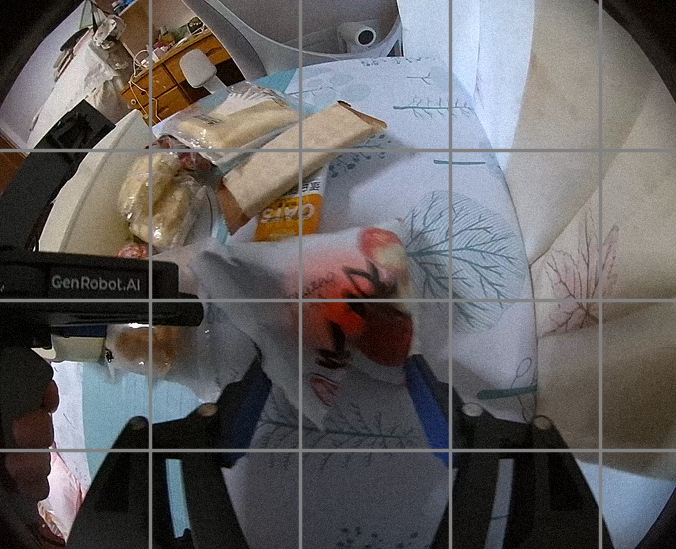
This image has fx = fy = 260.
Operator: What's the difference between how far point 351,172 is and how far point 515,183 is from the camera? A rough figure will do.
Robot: 41 mm
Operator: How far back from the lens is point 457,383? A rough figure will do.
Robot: 127 mm
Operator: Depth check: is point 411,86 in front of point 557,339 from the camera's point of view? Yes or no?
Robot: no
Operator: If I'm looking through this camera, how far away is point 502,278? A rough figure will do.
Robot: 138 mm
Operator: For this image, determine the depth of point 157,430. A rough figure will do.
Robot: 61 mm
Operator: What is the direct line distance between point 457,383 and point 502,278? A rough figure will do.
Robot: 70 mm
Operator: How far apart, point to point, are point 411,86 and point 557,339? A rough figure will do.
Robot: 274 mm
